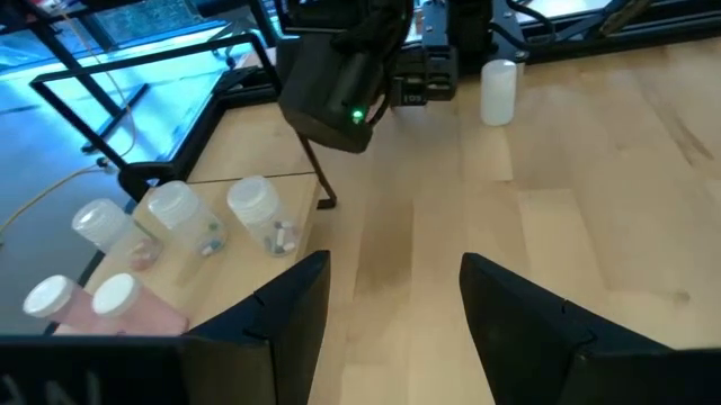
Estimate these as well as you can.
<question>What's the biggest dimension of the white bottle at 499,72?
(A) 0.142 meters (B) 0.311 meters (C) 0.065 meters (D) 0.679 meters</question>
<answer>(C)</answer>
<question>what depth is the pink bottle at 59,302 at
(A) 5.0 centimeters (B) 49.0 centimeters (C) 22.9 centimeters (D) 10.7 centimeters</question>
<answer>(C)</answer>
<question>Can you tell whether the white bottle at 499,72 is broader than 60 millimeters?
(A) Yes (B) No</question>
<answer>(B)</answer>
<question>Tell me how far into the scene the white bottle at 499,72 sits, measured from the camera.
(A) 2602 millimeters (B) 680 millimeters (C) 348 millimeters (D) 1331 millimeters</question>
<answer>(C)</answer>
